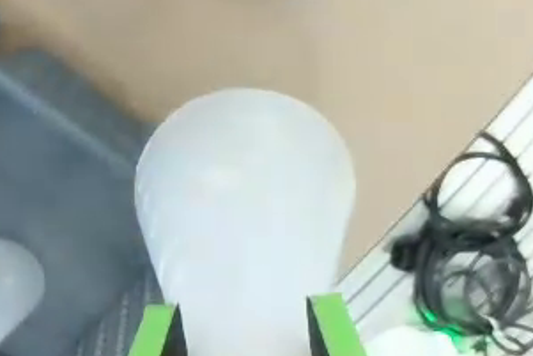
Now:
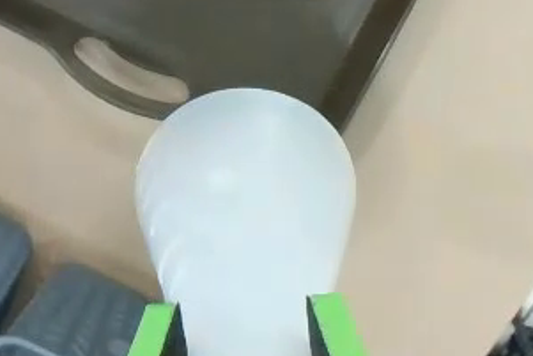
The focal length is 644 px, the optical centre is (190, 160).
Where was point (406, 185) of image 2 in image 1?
[360, 21]
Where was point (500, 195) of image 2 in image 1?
[442, 51]
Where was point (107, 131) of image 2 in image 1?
out of view
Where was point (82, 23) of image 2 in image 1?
out of view
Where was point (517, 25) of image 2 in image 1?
out of view
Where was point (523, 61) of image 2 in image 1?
out of view
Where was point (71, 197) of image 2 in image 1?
out of view
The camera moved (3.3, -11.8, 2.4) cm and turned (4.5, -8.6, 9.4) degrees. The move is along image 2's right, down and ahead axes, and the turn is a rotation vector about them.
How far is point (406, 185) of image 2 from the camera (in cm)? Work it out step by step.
Match in image 1: (360, 21)
Lens distortion: too large to triangulate
Depth ≈ 45.3 cm
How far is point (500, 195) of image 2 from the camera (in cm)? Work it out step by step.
Match in image 1: (442, 51)
Lens distortion: too large to triangulate
Depth ≈ 44.7 cm
